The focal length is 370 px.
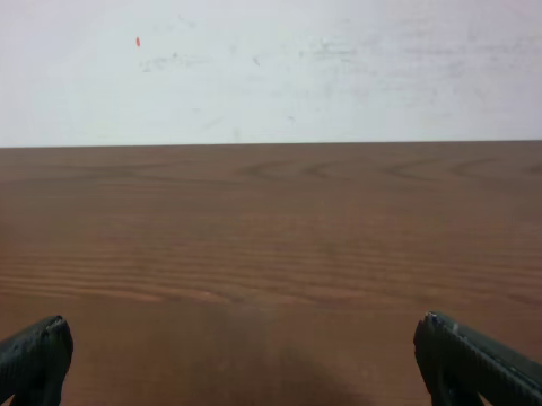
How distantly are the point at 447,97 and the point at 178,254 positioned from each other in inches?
18.55

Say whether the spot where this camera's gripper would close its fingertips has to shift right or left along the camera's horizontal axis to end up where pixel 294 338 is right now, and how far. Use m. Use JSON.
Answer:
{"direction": "right", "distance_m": 0.026}

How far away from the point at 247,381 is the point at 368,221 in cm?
23.6

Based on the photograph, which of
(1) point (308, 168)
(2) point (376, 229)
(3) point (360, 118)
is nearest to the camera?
(2) point (376, 229)

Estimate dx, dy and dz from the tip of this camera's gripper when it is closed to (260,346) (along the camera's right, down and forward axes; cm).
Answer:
(-0.1, 7.8, 19.0)

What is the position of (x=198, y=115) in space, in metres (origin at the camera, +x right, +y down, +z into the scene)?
(-0.119, -0.143, 0.592)

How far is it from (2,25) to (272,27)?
40.3 centimetres

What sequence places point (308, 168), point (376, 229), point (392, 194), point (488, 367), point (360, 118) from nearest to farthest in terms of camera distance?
1. point (488, 367)
2. point (376, 229)
3. point (392, 194)
4. point (308, 168)
5. point (360, 118)

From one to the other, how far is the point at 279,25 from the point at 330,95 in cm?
12.9

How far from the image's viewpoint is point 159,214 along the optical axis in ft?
1.443

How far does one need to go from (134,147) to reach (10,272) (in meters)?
0.311

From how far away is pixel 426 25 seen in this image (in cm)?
52.7

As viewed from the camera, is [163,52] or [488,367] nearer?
[488,367]

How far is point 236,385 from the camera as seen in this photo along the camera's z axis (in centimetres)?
25.7

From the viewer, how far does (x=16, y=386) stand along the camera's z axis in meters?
0.070

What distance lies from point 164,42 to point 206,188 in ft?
0.768

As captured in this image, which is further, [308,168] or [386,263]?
[308,168]

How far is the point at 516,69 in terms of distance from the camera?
56.0 centimetres

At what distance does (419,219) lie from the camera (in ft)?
1.420

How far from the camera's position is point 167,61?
54.7cm

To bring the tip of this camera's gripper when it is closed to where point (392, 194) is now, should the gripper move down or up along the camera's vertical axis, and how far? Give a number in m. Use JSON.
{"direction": "up", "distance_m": 0.045}

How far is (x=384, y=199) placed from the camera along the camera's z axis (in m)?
0.468

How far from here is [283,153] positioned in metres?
0.584

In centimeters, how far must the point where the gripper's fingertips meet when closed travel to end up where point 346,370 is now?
20.5

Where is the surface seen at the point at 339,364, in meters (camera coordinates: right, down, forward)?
(0.050, 0.119, 0.273)

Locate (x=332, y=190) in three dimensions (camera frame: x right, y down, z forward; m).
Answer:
(0.079, -0.017, 0.488)

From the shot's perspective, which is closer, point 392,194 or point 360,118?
point 392,194
